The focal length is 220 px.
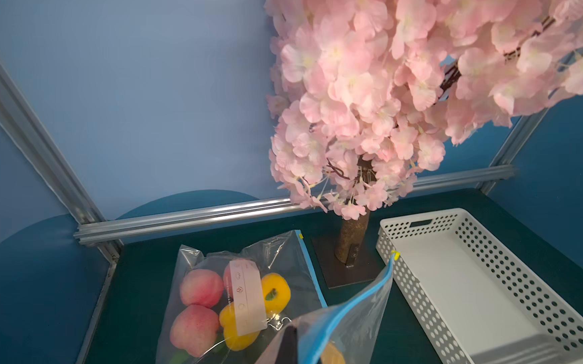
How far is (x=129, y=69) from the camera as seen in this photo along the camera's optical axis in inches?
15.18

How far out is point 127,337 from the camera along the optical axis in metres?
0.395

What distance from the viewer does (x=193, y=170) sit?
0.506 meters

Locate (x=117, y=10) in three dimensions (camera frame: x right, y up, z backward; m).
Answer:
(-0.248, 0.228, -0.347)

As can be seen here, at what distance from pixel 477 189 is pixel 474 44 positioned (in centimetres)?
74.2

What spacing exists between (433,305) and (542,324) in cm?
24.9

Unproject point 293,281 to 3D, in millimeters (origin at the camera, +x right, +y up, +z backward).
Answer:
(4, -202, -470)

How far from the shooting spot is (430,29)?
0.215 m

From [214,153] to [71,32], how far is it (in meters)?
0.256

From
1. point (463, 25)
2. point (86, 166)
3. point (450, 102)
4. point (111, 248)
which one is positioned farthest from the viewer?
point (111, 248)

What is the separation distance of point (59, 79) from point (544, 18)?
58.8 cm

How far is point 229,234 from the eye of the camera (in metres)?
0.575

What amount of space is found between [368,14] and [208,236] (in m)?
0.532

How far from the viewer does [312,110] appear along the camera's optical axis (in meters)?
0.220

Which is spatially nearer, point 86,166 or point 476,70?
point 476,70

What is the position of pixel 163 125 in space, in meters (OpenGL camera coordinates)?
(-0.244, 0.098, -0.443)

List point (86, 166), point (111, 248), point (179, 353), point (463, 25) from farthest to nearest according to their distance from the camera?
point (111, 248) > point (86, 166) > point (179, 353) > point (463, 25)

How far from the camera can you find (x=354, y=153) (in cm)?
29.7

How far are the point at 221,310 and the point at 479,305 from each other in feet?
1.724

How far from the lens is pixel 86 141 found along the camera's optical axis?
1.400 feet

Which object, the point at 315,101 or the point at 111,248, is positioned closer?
the point at 315,101

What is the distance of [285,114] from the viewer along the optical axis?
237mm

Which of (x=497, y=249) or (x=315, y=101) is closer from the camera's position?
(x=315, y=101)
